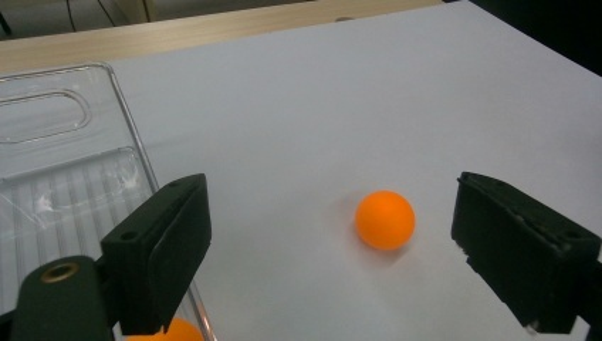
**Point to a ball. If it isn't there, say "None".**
(384,218)

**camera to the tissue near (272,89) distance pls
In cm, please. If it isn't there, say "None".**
None

